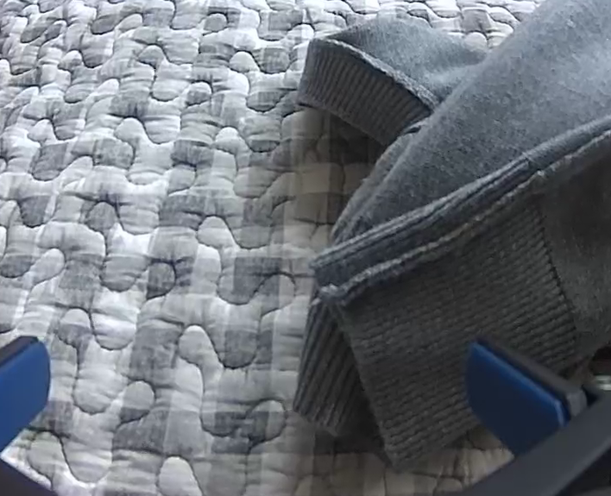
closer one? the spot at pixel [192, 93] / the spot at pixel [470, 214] the spot at pixel [470, 214]
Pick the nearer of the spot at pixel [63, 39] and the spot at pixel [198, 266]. the spot at pixel [198, 266]
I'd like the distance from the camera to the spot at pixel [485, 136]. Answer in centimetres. approx. 19.3 cm
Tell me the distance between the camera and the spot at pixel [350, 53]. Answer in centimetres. approx. 24.8 cm
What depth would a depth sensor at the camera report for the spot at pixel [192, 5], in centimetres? approx. 32.3 cm
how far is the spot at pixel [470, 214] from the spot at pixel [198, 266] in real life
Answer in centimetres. approx. 11.0 cm
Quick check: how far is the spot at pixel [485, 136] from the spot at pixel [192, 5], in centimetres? approx. 19.8 cm
